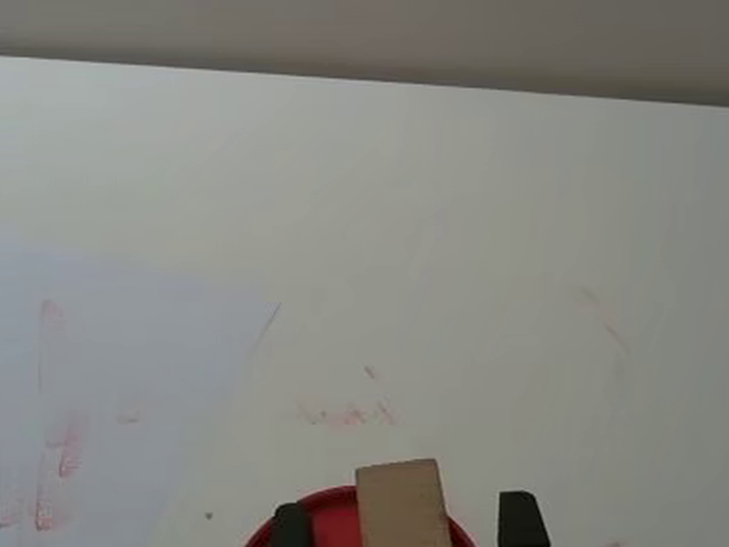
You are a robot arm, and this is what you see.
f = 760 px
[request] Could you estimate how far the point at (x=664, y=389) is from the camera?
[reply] The camera is 22.3 centimetres from the point at (x=664, y=389).
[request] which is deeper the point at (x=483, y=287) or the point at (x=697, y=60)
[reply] The point at (x=697, y=60) is further.
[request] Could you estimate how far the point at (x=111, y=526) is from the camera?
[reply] 20.0 centimetres or so.
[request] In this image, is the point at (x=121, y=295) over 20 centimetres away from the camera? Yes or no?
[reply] yes
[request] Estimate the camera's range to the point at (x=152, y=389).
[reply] Around 23.7 centimetres.
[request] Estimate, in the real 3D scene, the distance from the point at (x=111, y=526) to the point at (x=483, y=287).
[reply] It comes to 14.0 centimetres.
